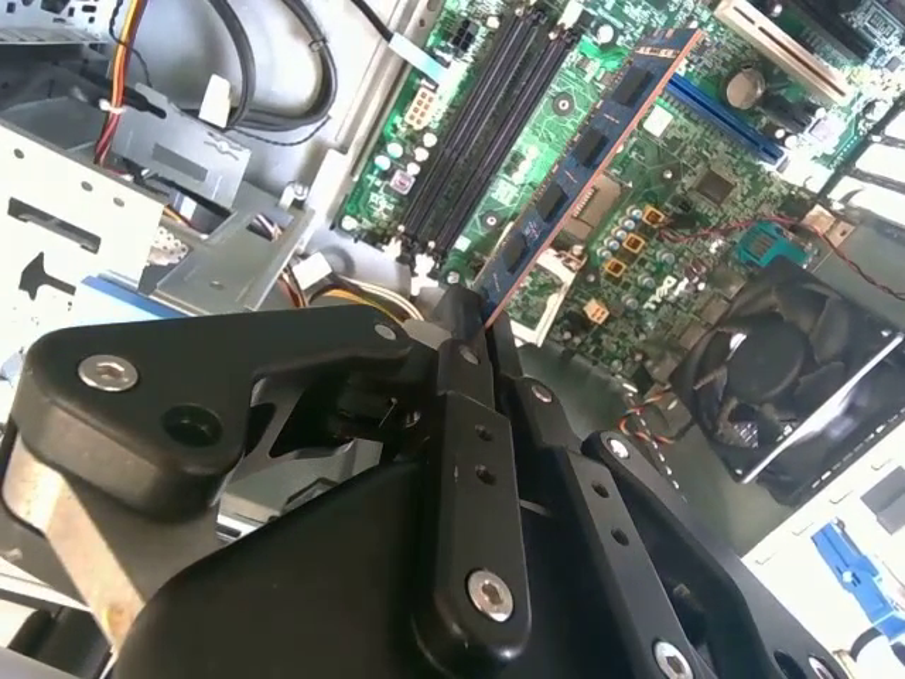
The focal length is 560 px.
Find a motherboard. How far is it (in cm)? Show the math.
Location: (778, 88)
Endpoints: (433, 32), (799, 220)
Size in the image = √((799 - 433)² + (220 - 32)²) = 411 px
Actual size ≈ 23.5 cm
Distance from the camera = focal length · actual size / size in the image = 560 · 23.5 / 411 = 32.0 cm
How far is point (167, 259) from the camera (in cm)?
22.1
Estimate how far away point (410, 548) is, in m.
0.073
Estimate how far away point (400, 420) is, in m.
0.110
